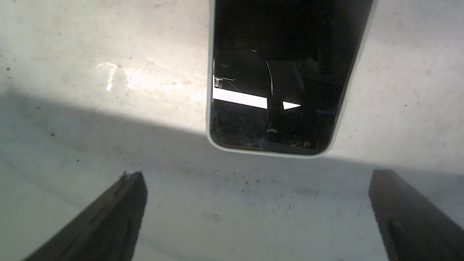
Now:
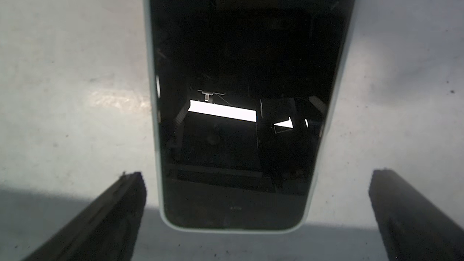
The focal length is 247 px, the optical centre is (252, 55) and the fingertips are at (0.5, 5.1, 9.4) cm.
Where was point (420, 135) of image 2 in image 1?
[440, 74]
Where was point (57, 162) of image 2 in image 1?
[119, 83]
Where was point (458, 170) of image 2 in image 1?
out of view
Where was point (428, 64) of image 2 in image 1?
[453, 4]
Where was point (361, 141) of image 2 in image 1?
[386, 77]
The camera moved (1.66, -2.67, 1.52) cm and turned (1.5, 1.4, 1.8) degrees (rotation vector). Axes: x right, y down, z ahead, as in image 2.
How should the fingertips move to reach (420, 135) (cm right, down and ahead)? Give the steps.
Match in image 1: (440, 74)
Lens distortion: small
Corrected for the turn = (440, 74) rotated by (-1.5, -1.4, -1.8) degrees = (432, 74)
Shift in y = 74 - 135 = -61 px
Pixels from centre = 74 - 55 = 19 px
Depth = (focal length · move down - pixels from centre · move ahead) / shift = (247 · (-2.67) - 19 · 1.52) / (-61) = (-659.49 - 28.88) / (-61) = -688.37 / (-61) = 11.3 cm
Right of the camera ≈ 7.7 cm
Down from the camera ≈ 3.4 cm
Offset = (right, down, depth) - fingertips = (7.7, 3.4, 11.3) - (0.5, 5.1, 9.4) = (7.2, -1.7, 1.9) cm
Is that point where the fingertips would close? no
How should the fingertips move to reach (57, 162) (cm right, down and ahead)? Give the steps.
Match in image 1: (119, 83)
Lens distortion: small
Corrected for the turn = (119, 83) rotated by (-1.5, -1.4, -1.8) degrees = (112, 94)
Shift in y = 94 - 162 = -68 px
Pixels from centre = 94 - 55 = 39 px
Depth = (focal length · move down - pixels from centre · move ahead) / shift = (247 · (-2.67) - 39 · 1.52) / (-68) = (-659.49 - 59.28) / (-68) = -718.77 / (-68) = 10.6 cm
Right of the camera ≈ -8.4 cm
Down from the camera ≈ 4.3 cm
Offset = (right, down, depth) - fingertips = (-8.4, 4.3, 10.6) - (0.5, 5.1, 9.4) = (-8.9, -0.8, 1.2) cm
Is that point where the fingertips would close? no
